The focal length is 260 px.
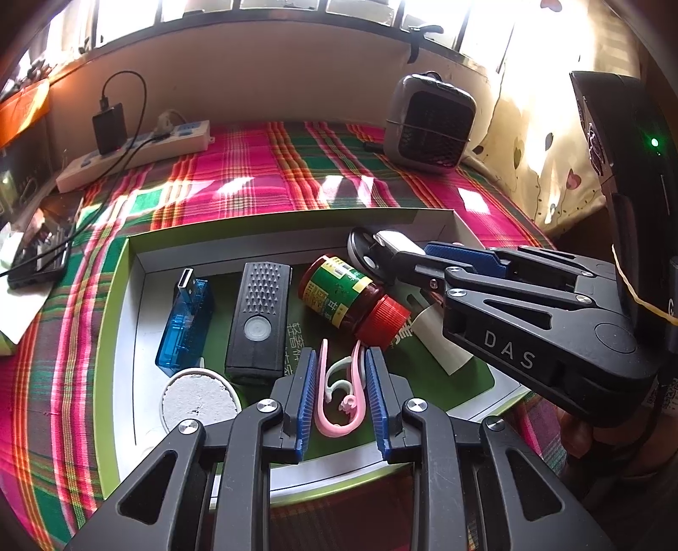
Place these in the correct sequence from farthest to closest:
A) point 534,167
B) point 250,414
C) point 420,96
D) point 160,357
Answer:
point 534,167 → point 420,96 → point 160,357 → point 250,414

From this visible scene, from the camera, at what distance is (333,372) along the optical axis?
0.12m

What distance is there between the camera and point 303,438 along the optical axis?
7.2 cm

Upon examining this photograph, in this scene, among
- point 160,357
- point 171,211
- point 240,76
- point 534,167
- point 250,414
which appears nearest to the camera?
point 250,414

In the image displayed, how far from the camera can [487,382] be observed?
0.463 feet

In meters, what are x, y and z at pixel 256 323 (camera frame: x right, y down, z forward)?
(-0.038, 0.017, 0.118)

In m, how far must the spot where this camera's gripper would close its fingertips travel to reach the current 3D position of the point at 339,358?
0.005

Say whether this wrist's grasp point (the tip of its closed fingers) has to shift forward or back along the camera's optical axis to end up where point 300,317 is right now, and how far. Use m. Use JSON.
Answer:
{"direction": "forward", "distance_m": 0.020}

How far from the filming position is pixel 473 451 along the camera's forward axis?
0.06m

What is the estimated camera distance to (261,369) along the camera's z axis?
105 mm

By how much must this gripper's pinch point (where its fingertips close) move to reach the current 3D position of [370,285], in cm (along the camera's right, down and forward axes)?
(1.6, -3.6, 0.2)

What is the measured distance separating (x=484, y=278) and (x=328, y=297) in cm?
7.5

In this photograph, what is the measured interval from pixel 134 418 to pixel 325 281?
0.417 feet

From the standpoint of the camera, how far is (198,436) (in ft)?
0.20

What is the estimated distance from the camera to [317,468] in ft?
0.33

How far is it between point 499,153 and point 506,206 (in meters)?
0.24

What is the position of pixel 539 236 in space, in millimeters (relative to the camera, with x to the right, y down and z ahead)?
(298, -77, 297)

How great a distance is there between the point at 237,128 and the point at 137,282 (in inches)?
13.03

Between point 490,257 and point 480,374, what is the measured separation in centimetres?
7.4

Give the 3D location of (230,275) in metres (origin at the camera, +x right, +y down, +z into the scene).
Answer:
(-0.069, -0.008, 0.159)

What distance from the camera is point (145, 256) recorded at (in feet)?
0.45

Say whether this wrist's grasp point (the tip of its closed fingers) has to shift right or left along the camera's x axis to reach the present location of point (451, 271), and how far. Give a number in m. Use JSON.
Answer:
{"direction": "right", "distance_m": 0.050}

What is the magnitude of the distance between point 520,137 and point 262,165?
1.721 feet

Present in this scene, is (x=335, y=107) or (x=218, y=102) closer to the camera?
(x=218, y=102)

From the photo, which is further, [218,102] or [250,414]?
[218,102]

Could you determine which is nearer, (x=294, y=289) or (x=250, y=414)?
(x=250, y=414)

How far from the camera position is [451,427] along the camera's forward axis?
0.07 meters
